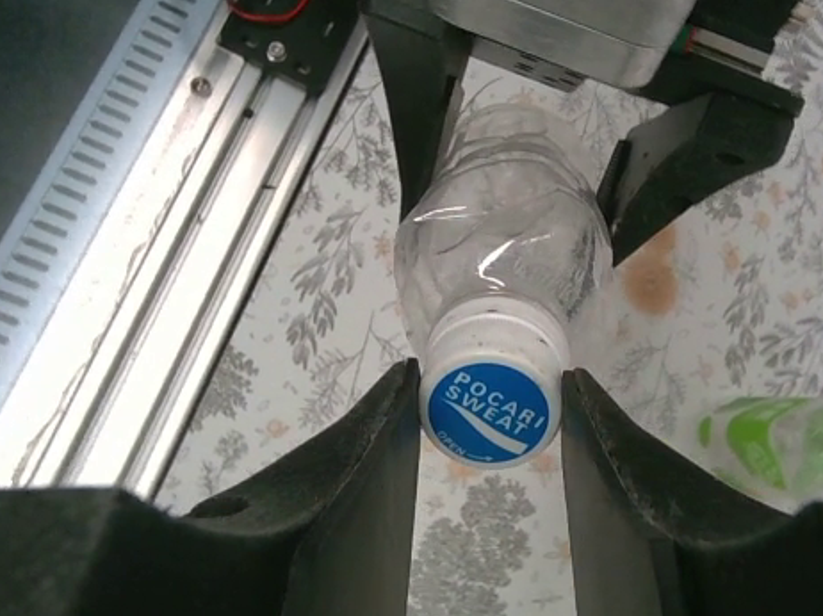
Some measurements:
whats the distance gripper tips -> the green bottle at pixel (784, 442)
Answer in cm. 32.9 cm
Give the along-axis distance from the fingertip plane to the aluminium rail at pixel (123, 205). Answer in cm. 22.2 cm
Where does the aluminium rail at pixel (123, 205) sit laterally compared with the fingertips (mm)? left by 222 mm
